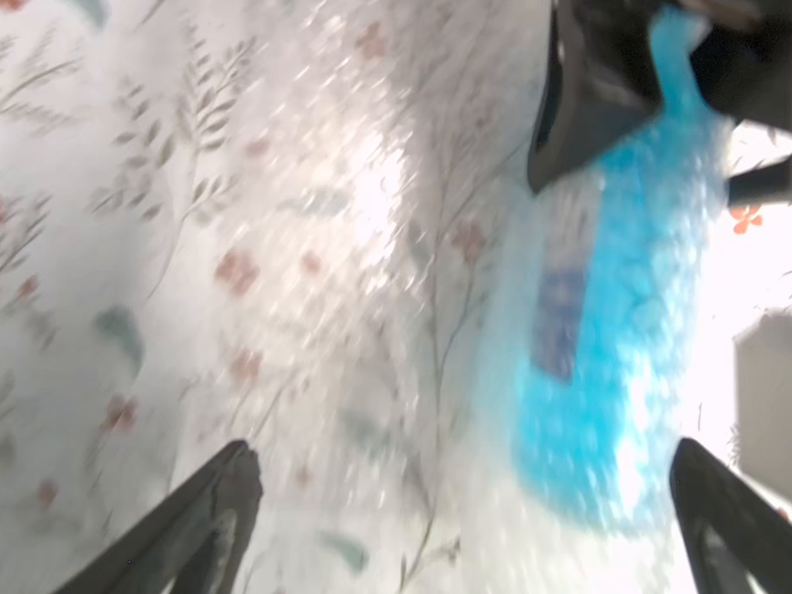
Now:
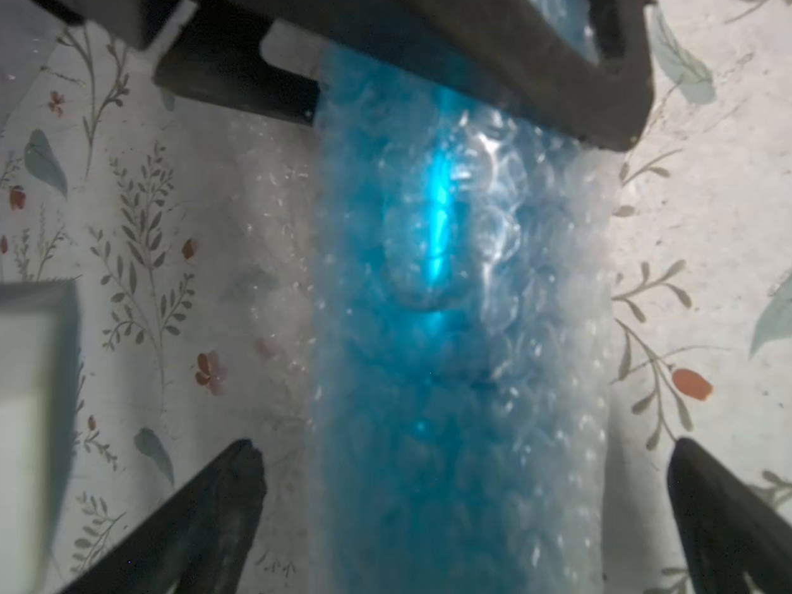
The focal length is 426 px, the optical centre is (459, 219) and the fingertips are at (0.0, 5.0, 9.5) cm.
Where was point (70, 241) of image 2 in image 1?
[86, 77]
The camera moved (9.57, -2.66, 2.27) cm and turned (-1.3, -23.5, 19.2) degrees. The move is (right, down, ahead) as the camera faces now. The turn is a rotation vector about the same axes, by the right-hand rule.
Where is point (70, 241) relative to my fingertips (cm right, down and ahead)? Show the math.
Match in image 1: (86, 77)
Lens distortion: small
With the camera's turn undone = (86, 77) rotated by (1.3, 23.5, -19.2) degrees = (300, 176)
Shift in x = 300 - 70 = 230 px
Pixels from centre = 300 - 459 = -159 px
Depth = (focal length * move right - pixels from centre * move ahead) / shift = (426 * 9.57 - (-159) * 2.27) / 230 = (4076.82 - (-360.93)) / 230 = 4437.75 / 230 = 19.3 cm
Right of the camera = (x - centre x) * depth / focal length = (70 - 459) * 19.3 / 426 = -17.6 cm
Down from the camera = (y - centre y) * depth / focal length = (241 - 219) * 19.3 / 426 = 1.0 cm
Offset = (right, down, depth) - fingertips = (-17.6, 1.0, 19.3) - (0.0, 5.0, 9.5) = (-17.6, -4.0, 9.8) cm
Between the fingers? no
